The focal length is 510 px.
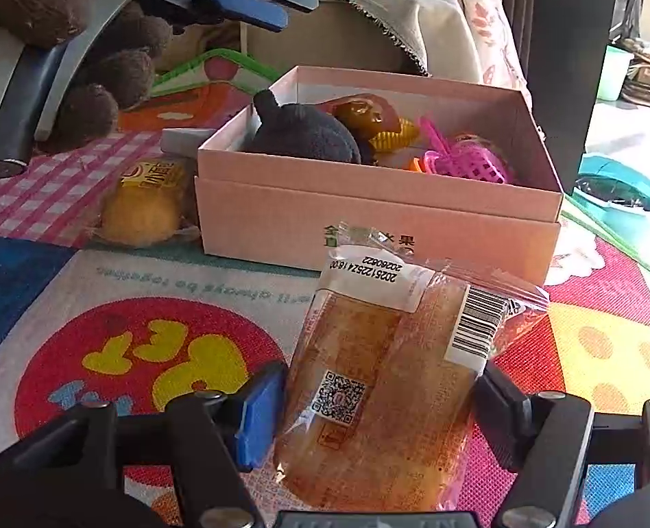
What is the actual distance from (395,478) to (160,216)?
23.8 centimetres

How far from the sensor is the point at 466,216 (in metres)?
0.253

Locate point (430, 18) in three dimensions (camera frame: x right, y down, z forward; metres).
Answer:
(0.103, -0.248, 0.466)

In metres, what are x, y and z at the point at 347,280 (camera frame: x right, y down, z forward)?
(0.006, 0.004, 0.134)

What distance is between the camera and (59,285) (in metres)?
0.281

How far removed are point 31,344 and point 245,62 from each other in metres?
0.419

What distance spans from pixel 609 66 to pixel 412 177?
3041mm

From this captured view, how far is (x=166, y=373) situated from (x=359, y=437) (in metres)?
0.140

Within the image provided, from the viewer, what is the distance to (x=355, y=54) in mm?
518

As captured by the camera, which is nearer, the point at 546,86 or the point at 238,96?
the point at 238,96

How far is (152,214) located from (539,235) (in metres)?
0.224

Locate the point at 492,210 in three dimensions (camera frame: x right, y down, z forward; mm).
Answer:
(85, -27, 249)

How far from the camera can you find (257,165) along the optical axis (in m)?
0.267

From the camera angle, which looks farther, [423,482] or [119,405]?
[119,405]

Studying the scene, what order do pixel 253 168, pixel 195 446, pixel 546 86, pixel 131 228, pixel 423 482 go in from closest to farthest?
1. pixel 195 446
2. pixel 423 482
3. pixel 253 168
4. pixel 131 228
5. pixel 546 86

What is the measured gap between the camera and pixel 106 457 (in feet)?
0.238

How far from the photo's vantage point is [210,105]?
52.9 cm

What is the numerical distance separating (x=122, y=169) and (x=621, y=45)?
11.469 feet

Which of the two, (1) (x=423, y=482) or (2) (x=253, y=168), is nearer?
(1) (x=423, y=482)

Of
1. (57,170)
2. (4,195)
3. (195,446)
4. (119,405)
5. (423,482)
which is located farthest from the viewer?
(57,170)

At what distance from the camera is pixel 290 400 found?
0.127 meters

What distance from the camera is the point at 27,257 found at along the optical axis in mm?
303

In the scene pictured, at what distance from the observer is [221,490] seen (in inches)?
2.58
